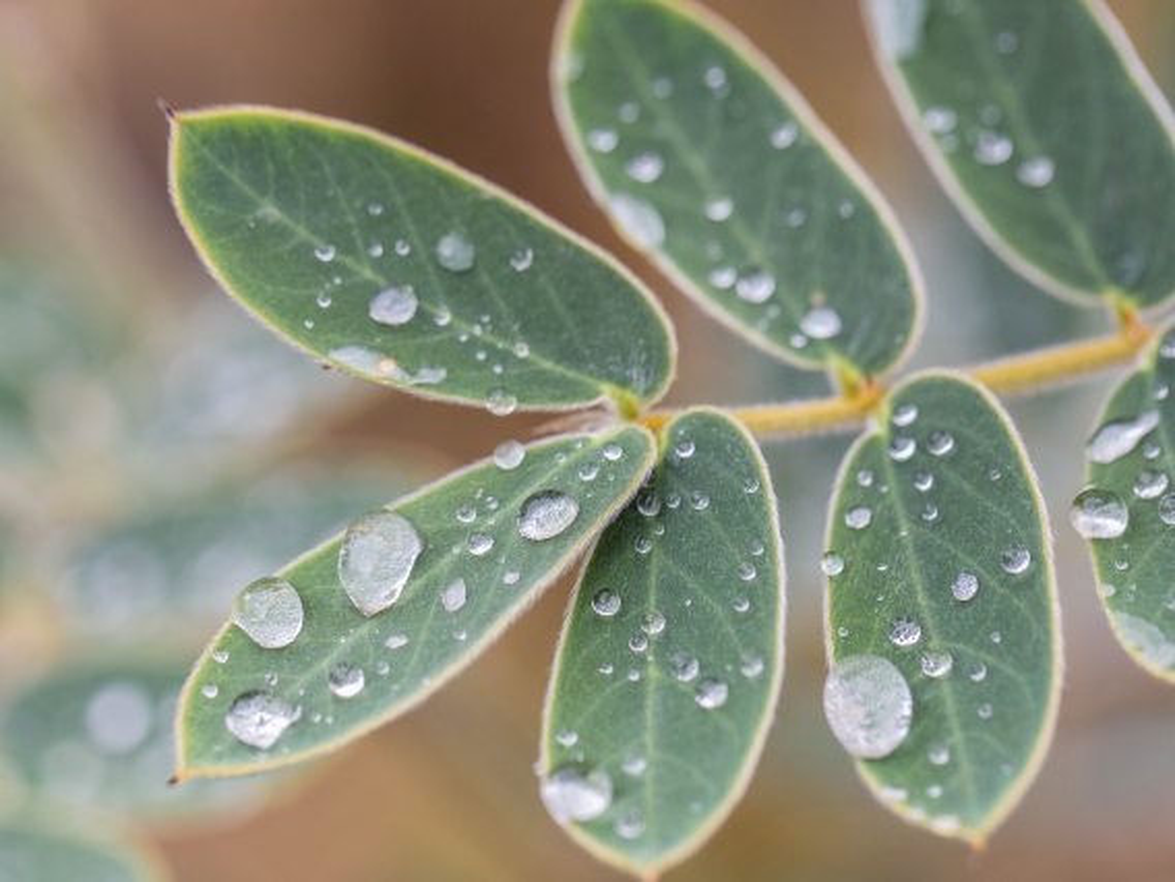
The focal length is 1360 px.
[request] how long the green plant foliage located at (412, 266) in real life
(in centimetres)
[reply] 1.8 centimeters
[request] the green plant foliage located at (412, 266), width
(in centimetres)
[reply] 0.7 centimeters
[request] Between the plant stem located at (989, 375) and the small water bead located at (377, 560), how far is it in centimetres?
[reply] 2.2 centimeters
